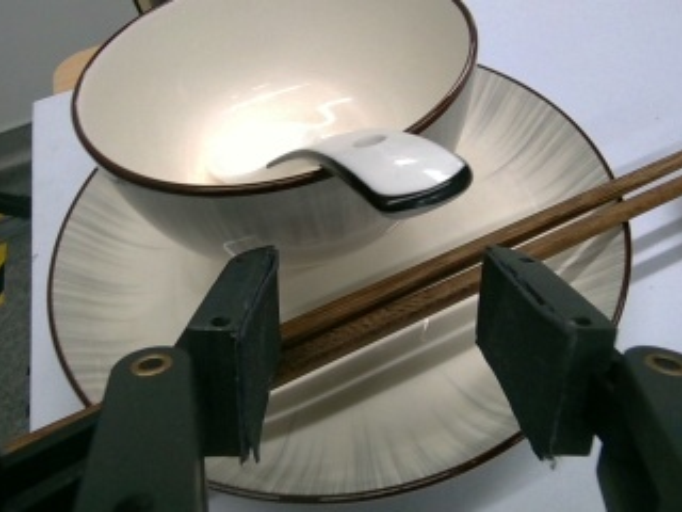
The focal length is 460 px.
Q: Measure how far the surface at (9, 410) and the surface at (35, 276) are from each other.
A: 85.9cm
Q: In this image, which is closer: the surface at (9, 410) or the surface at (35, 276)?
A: The surface at (35, 276)
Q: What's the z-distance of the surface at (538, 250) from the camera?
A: 11.5cm
